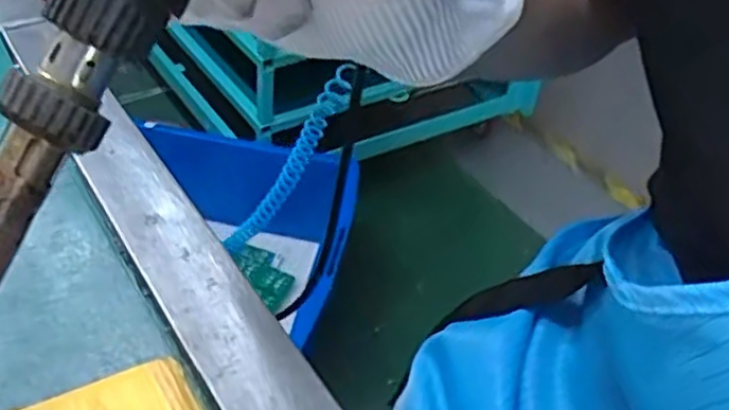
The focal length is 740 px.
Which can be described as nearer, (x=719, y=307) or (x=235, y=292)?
(x=719, y=307)

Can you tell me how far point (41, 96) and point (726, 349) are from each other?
152mm

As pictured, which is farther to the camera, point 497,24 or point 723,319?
point 497,24

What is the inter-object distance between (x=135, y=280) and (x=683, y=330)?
13.9 cm

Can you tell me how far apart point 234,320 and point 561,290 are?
0.20m

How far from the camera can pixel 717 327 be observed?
6.99 inches

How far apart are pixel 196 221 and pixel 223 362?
0.05 metres

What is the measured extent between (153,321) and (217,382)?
2.8 centimetres

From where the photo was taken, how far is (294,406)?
0.569ft

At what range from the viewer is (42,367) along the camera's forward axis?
0.18 m

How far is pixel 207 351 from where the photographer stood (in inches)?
7.19

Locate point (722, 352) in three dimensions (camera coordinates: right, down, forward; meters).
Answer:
(0.077, 0.032, 0.178)

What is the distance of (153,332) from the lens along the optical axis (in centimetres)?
18.9

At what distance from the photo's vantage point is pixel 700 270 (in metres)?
0.33

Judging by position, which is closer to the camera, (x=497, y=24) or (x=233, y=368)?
(x=233, y=368)

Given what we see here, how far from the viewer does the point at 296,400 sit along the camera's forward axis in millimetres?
175

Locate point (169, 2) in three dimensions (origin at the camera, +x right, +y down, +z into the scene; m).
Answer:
(-0.034, -0.035, 0.123)

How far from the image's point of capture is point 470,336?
369 millimetres

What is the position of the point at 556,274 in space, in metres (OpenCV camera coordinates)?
(0.087, 0.033, 0.365)

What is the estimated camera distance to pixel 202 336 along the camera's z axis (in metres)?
0.19
